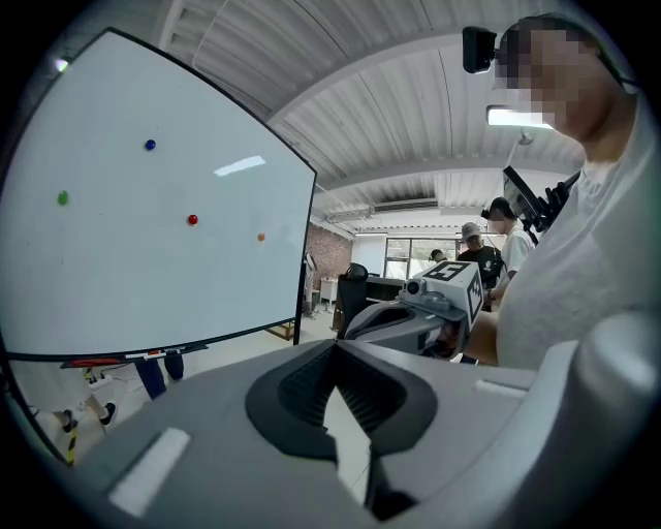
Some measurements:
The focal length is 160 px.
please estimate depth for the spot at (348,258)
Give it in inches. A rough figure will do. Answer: The spot at (348,258) sits about 216 inches away.
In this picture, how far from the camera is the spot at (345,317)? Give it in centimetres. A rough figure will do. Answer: Maybe 134 centimetres.
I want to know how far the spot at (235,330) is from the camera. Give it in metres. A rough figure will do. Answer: About 0.53 metres.
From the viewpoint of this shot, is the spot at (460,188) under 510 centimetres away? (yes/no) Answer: Yes.
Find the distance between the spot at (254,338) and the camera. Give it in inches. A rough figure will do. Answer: 80 inches.
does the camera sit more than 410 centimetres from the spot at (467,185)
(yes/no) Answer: No.
